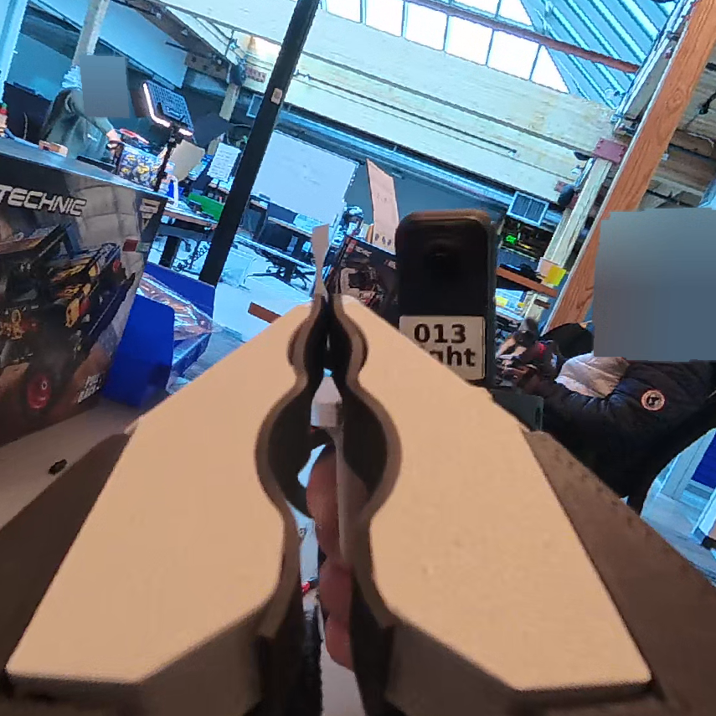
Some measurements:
Is the distance from the camera to the spot at pixel <197, 140> greater than the distance to the spot at pixel <550, 621>? True or false?
True
What's the distance between the spot at pixel <197, 140> and the spot at pixel <550, 621>? A rough figure will do.
In the real scene, the spot at pixel <197, 140> and the spot at pixel <550, 621> are separated by 4.0 m, point to point.
I need to know: is the spot at pixel <665, 528> over 2.2 m from the camera? True or false?
True
Please tell me the depth of the spot at pixel <640, 502> as seen from the camera. A rough figure will do.
The distance between the lens and the spot at pixel <640, 502> is 1.9 m.
Checking: how far is the spot at pixel <692, 484> from my camera right now? A rough figure will do.
The spot at pixel <692, 484> lies at roughly 4.7 m from the camera.
